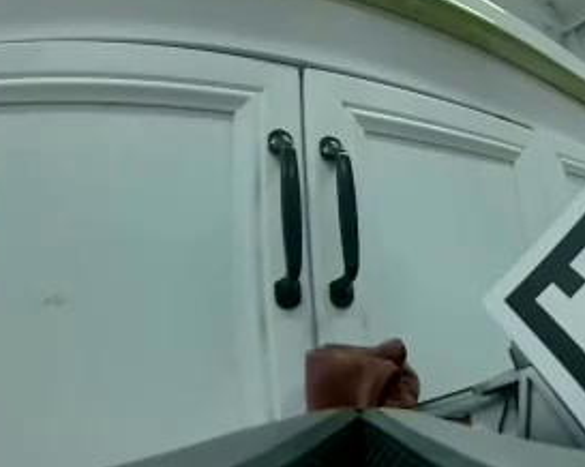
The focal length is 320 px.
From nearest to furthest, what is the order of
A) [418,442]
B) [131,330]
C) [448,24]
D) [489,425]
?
[418,442] → [489,425] → [131,330] → [448,24]

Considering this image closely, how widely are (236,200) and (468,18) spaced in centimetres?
31.5

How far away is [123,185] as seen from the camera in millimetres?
201

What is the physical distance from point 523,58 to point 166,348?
496 mm

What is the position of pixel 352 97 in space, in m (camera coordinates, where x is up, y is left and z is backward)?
(0.113, -0.047, -0.253)

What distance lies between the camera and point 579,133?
36.1cm

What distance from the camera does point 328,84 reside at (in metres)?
0.250

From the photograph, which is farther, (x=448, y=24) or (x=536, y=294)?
(x=448, y=24)

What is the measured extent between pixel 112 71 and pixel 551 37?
132.31 inches

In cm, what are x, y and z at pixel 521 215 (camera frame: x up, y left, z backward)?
(2.2, -24.2, -29.0)

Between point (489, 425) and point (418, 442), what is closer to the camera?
point (418, 442)

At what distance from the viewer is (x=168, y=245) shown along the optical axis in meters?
0.202

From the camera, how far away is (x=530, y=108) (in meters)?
0.329

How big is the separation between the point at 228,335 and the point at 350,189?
0.401 ft

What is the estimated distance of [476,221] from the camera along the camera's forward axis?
27.0 cm

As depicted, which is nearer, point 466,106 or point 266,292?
point 266,292

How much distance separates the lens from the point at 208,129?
8.82 inches

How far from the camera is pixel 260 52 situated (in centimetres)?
23.9

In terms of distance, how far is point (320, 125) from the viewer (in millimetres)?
241

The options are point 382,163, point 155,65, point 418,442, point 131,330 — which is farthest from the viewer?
point 382,163

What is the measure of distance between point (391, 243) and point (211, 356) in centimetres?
15.2

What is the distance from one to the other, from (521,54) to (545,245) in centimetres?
38.1

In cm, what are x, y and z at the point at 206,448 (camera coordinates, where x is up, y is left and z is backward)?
(-5.8, 2.5, -7.8)
